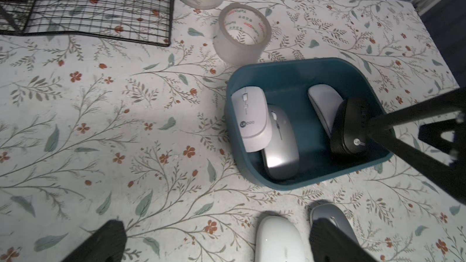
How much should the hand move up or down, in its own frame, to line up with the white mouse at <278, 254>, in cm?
down: 14.9 cm
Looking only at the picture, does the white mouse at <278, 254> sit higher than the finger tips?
no
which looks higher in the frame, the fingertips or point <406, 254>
the fingertips
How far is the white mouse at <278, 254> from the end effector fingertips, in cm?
about 18.1 cm
